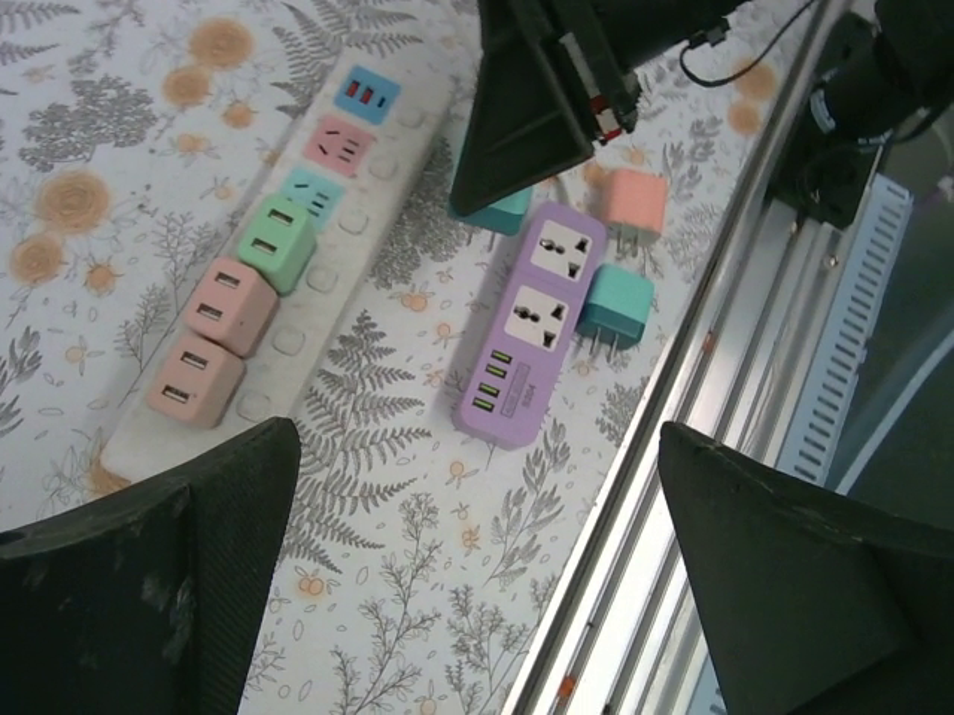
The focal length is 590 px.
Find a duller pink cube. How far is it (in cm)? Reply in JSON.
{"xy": [230, 312], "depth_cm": 28.5}
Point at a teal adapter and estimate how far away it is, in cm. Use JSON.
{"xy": [617, 306], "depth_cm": 37.6}
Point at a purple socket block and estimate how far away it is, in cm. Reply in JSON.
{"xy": [501, 410], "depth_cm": 34.5}
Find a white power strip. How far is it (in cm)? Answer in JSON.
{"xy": [151, 443], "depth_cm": 30.9}
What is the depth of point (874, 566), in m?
0.066
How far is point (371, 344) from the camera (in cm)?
37.2
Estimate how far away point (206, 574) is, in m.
0.100
